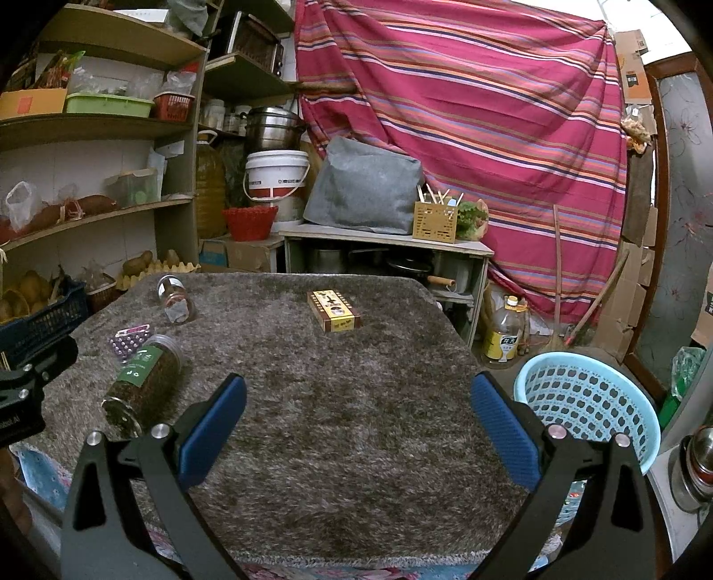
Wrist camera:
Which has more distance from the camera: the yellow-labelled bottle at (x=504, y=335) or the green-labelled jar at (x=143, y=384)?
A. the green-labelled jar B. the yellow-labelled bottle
B
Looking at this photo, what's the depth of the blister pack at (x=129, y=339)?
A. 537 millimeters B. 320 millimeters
B
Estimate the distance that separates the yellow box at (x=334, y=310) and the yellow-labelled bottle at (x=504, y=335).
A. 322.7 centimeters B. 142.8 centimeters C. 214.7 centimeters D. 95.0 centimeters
D
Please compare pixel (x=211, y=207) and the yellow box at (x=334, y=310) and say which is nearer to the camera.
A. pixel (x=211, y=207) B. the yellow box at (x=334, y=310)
B
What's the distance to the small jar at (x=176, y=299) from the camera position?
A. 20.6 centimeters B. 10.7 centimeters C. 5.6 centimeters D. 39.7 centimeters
D
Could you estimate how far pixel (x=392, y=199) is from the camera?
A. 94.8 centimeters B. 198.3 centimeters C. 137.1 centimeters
A
